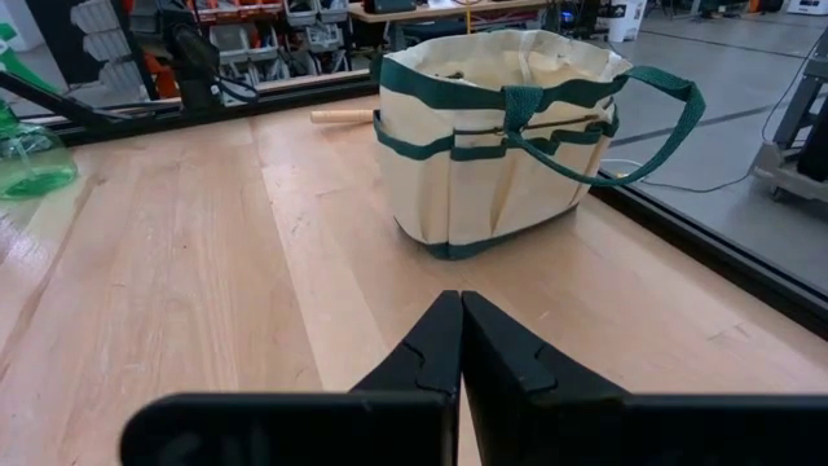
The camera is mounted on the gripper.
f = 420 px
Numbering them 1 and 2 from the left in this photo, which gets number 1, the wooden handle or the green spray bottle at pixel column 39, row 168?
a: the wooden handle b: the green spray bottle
b
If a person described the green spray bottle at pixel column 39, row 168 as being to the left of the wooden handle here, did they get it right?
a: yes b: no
a
